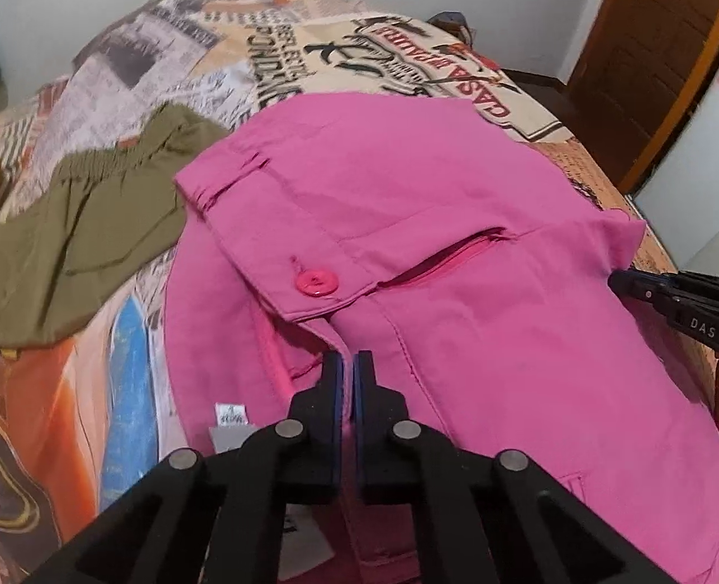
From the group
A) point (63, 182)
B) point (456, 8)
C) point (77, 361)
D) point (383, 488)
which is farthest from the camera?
point (456, 8)

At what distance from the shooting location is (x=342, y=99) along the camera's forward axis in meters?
0.227

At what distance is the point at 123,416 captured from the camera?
0.115m

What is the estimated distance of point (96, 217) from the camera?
0.235 metres

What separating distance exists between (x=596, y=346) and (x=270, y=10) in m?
0.607

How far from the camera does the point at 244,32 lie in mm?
368

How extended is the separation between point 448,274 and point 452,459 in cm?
10.4

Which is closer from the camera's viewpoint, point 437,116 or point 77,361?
point 77,361

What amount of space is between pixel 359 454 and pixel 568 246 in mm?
182

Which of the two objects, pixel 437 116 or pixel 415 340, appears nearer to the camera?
pixel 415 340

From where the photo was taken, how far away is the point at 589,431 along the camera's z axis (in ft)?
0.402

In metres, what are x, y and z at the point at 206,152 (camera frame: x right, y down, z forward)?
(-0.105, -0.096, 0.206)

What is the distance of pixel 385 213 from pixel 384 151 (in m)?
0.048

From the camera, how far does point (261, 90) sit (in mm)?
284

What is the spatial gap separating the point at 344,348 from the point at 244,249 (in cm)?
6.4

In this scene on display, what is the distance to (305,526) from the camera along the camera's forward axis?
0.080 meters

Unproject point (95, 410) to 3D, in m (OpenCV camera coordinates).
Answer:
(-0.141, 0.066, 0.136)

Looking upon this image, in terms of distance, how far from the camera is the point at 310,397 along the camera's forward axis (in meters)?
0.090

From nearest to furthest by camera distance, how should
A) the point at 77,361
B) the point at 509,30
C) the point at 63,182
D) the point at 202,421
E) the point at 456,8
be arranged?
the point at 202,421 < the point at 77,361 < the point at 63,182 < the point at 456,8 < the point at 509,30

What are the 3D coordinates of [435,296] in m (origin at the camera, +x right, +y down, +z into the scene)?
(0.034, 0.002, 0.151)

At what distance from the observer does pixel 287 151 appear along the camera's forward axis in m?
0.188

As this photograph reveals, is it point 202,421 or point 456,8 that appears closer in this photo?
point 202,421

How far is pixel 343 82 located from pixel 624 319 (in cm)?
31.4
